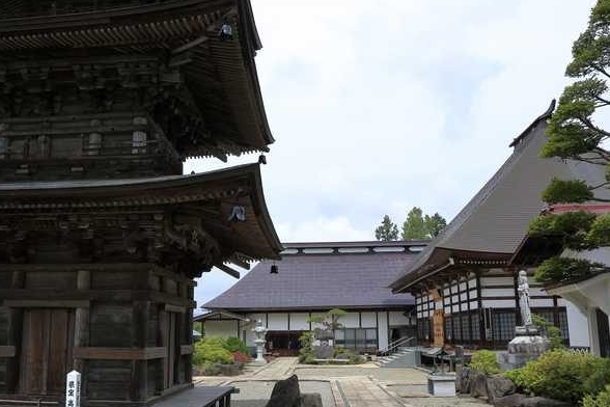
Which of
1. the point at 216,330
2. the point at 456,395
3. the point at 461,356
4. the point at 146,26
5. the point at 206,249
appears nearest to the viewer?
the point at 146,26

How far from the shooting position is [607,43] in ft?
30.1

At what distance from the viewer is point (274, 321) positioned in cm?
3934

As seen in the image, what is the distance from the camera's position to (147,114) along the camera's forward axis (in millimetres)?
9097

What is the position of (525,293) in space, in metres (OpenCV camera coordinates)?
(6.48, 2.66, 16.22)

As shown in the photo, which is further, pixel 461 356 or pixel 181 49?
pixel 461 356

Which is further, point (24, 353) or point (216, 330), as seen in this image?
point (216, 330)

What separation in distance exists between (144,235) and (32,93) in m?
3.60

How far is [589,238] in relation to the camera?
856cm

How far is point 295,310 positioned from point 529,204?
18661 millimetres

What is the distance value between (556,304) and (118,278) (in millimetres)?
20385

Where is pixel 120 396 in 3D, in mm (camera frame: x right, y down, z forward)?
(-2859, 2987, 8084)

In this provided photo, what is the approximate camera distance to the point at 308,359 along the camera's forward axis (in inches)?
1282

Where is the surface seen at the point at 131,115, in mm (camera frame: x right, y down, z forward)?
(-2992, -1504, 9148)

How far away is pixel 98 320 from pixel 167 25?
4.71 m

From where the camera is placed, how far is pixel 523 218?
82.6ft

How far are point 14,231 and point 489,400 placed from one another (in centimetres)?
1291

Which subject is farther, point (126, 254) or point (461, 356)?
point (461, 356)

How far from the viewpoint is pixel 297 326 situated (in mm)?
39272

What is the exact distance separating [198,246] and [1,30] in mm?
4626

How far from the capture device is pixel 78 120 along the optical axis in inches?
367

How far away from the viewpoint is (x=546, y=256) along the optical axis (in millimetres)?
16131

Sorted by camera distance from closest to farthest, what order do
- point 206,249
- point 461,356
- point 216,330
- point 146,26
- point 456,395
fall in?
point 146,26 → point 206,249 → point 456,395 → point 461,356 → point 216,330
